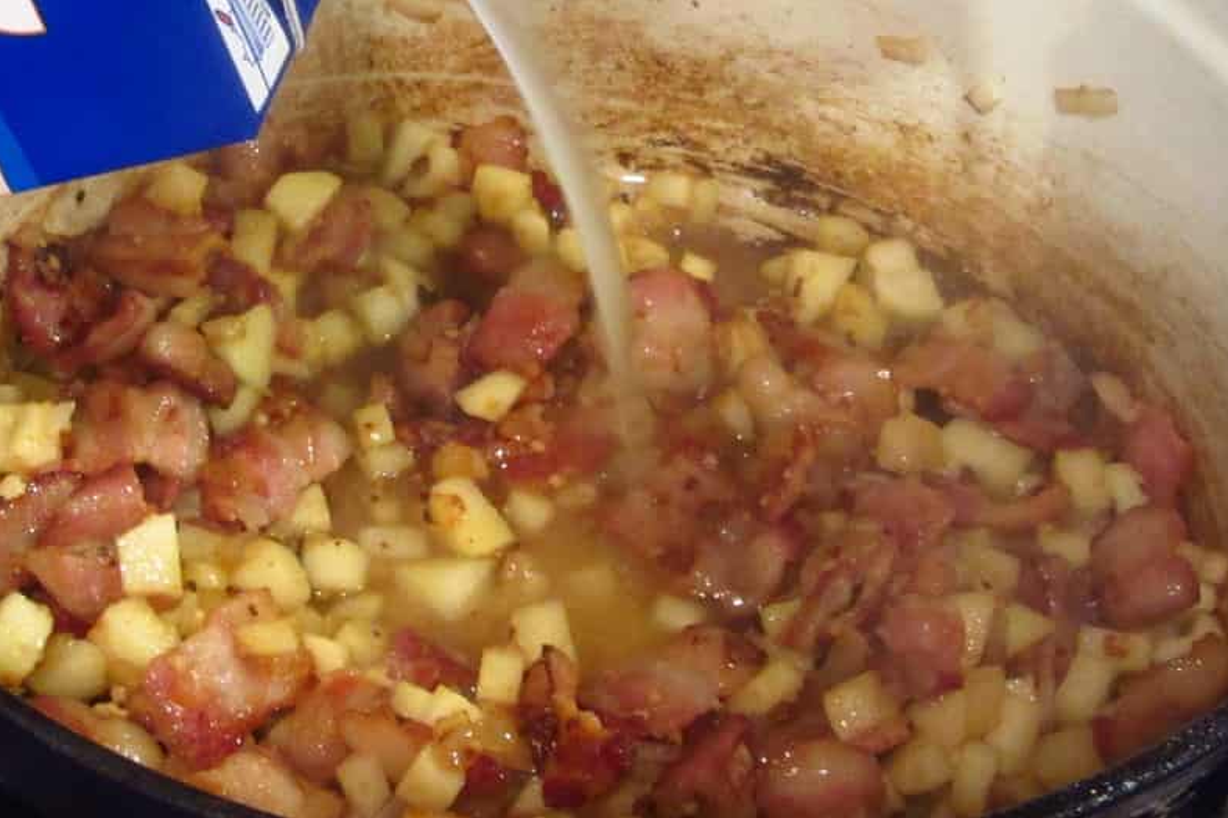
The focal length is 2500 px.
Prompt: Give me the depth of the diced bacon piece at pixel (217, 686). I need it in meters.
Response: 0.373 m

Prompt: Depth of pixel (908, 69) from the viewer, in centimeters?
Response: 43.3 cm

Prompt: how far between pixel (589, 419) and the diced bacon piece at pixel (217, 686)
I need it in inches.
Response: 3.4 in

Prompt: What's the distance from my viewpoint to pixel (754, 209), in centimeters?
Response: 47.0 cm

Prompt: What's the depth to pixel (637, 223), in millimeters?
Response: 467 mm

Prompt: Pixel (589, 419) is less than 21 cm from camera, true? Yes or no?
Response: no

